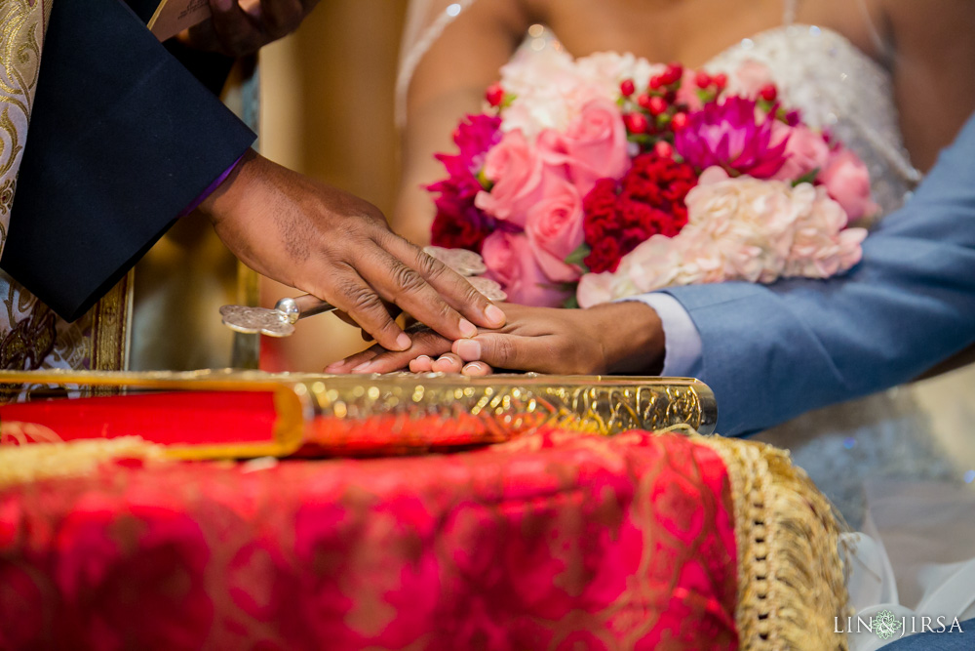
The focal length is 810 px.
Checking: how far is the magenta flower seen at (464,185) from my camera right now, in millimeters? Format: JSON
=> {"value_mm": 607}
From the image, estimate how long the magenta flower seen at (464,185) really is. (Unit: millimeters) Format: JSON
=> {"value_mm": 103}
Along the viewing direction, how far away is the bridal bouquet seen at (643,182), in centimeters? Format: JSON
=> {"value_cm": 56.6}
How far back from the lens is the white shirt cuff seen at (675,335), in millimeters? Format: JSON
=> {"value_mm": 523}
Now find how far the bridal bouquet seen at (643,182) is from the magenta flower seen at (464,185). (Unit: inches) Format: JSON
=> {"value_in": 5.2}
